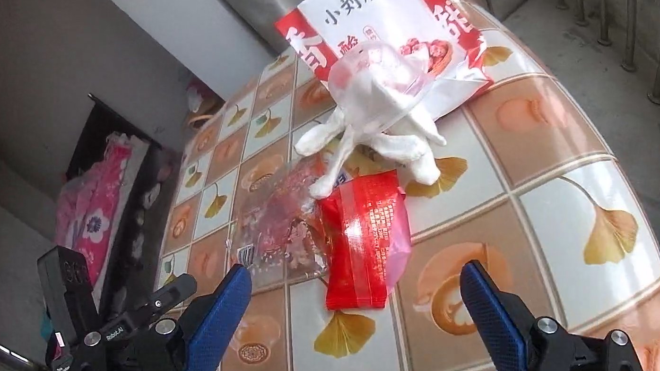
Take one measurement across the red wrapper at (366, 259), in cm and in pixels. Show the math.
Actual size ≈ 9.6 cm
Opposite edges: (360, 176), (371, 309)
Size in the image = √((371 - 360)² + (309 - 176)²) = 133 px
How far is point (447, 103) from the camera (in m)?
0.208
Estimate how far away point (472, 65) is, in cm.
19.9
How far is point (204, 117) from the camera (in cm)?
109.0
